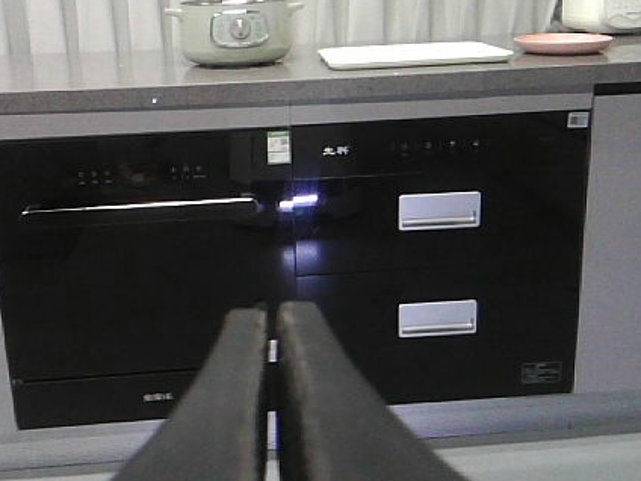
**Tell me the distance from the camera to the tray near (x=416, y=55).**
1.59 m

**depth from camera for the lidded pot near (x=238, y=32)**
1.48 m

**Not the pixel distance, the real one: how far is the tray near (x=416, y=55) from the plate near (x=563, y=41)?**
0.32 m

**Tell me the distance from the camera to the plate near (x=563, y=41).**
1.62 m

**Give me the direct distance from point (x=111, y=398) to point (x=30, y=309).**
0.25 m

